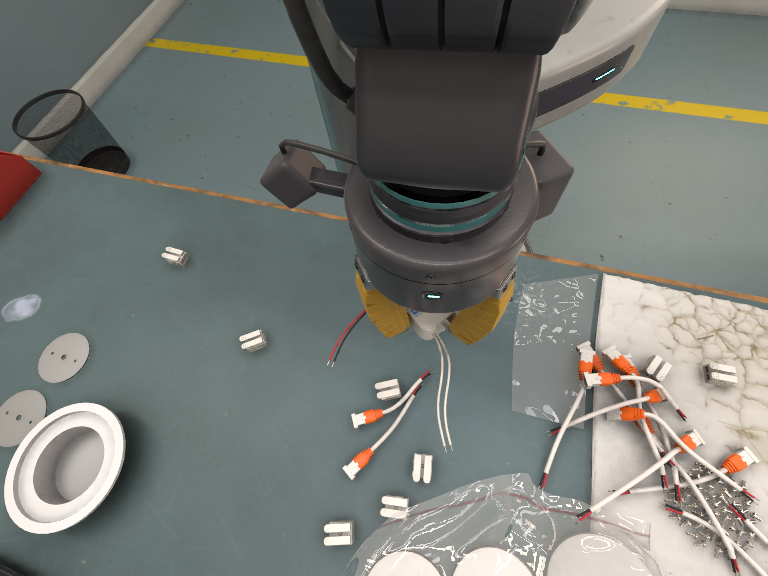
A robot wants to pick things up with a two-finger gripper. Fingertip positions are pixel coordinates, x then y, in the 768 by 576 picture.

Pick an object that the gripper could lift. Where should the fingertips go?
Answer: [[401, 465], [444, 470]]

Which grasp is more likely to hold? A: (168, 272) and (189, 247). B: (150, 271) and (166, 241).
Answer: A

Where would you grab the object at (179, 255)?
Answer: [[169, 272], [184, 246]]

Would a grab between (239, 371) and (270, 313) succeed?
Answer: Yes

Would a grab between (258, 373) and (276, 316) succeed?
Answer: No

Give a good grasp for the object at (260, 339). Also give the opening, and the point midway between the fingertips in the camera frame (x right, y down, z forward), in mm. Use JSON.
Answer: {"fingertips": [[251, 327], [260, 358]], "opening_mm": 39, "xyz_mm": [-142, 61, 417]}

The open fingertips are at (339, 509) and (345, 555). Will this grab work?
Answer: Yes

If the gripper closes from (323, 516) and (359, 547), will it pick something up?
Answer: Yes

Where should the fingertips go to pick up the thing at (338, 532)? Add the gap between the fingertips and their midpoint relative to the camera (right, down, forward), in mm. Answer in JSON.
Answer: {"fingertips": [[339, 558], [340, 506]], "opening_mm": 39, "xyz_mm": [-38, 215, 333]}

